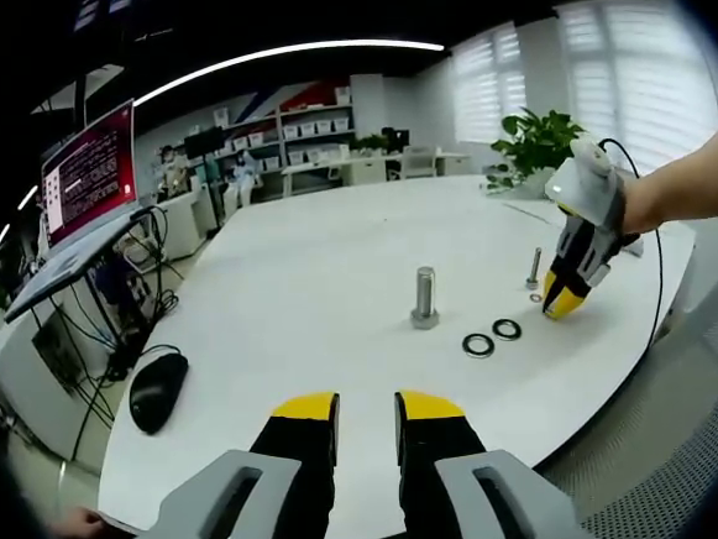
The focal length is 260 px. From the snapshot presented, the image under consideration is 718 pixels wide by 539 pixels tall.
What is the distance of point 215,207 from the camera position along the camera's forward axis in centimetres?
380.3

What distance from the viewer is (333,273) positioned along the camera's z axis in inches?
16.89

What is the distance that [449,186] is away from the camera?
99.9cm

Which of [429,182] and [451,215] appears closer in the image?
[451,215]

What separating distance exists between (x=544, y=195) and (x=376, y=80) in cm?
560.3

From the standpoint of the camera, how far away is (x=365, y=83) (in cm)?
474.2

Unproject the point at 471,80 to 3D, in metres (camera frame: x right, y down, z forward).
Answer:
(1.805, -3.076, 3.150)

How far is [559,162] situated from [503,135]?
289.7 cm

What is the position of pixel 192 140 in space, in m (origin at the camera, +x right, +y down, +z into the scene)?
(-2.693, -2.111, 3.234)

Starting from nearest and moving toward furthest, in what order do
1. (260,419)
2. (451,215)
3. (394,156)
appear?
(260,419)
(451,215)
(394,156)

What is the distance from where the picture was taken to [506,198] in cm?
77.7

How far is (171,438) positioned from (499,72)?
432.6 centimetres

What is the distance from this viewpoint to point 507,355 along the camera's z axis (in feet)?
0.758

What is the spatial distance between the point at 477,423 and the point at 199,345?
335 millimetres

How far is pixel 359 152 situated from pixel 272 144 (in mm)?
2776

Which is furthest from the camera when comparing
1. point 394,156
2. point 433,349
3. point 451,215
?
point 394,156

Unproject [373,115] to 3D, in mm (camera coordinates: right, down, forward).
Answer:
(320, -3407, 5091)

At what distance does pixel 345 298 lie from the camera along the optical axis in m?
0.362

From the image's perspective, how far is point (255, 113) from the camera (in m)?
4.693

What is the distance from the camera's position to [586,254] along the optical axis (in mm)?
207

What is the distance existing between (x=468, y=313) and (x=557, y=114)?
0.972 m

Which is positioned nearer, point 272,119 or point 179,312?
point 179,312

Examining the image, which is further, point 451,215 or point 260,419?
point 451,215
